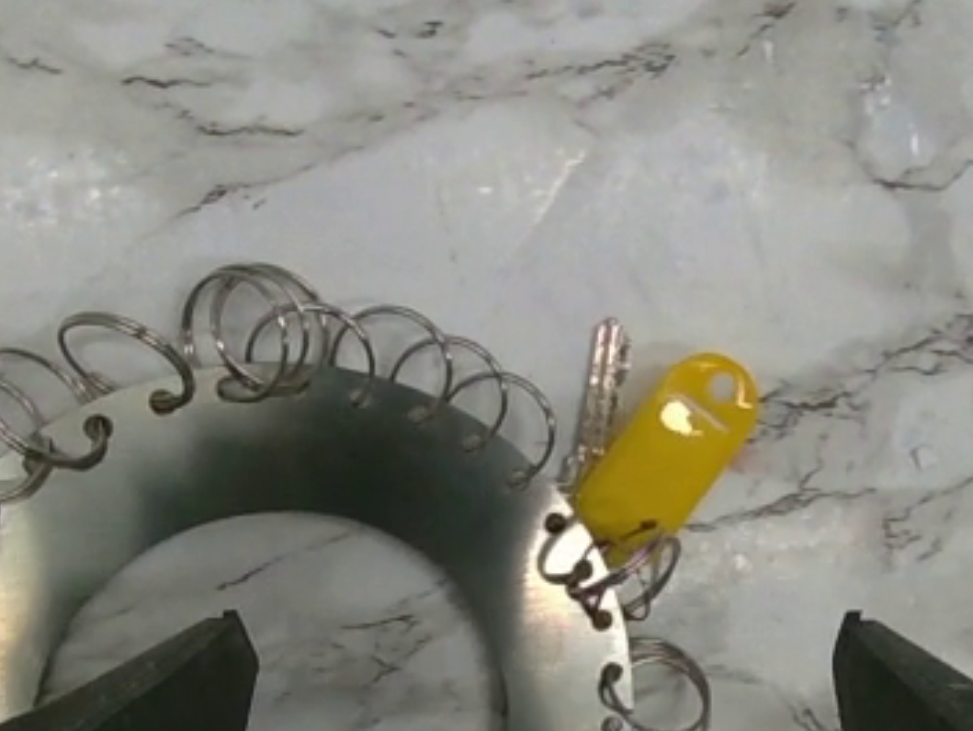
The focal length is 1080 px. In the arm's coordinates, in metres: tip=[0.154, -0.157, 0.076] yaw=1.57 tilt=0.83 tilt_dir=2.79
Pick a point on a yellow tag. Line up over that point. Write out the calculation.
Yellow tag: pixel (693, 426)
Going straight down, the gripper lands at: (437, 572)
Gap right in the image ≈ 0.051 m
Gap up in the image ≈ 0.027 m
Image right, in the arm's axes = (cos(yaw), sin(yaw)) = (cos(1.57), sin(1.57)) = (0.001, 1.000)
Image up, in the arm's axes = (-sin(yaw), cos(yaw)) = (-1.000, 0.001)
Move = gap right * image right + gap up * image up = 0.051 * (0.001, 1.000) + 0.027 * (-1.000, 0.001) = (-0.027, 0.051) m
Goal = tip + move = (0.154, -0.157) + (-0.027, 0.051) = (0.127, -0.106) m
Distance to move = sqrt((-0.027)^2 + 0.051^2) = 0.058 m
Lined up to begin with (within 0.02 m)? 0.058 >= 0.02, so no
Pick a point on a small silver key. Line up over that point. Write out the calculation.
Small silver key: pixel (607, 371)
Going straight down, the gripper lands at: (437, 572)
Gap right in the image ≈ 0.036 m
Gap up in the image ≈ 0.038 m
Image right, in the arm's axes = (cos(yaw), sin(yaw)) = (cos(1.57), sin(1.57)) = (0.001, 1.000)
Image up, in the arm's axes = (-sin(yaw), cos(yaw)) = (-1.000, 0.001)
Move = gap right * image right + gap up * image up = 0.036 * (0.001, 1.000) + 0.038 * (-1.000, 0.001) = (-0.038, 0.036) m
Goal = tip + move = (0.154, -0.157) + (-0.038, 0.036) = (0.116, -0.121) m
Distance to move = sqrt((-0.038)^2 + 0.036^2) = 0.052 m
Lined up to begin with (within 0.02 m)? 0.052 >= 0.02, so no
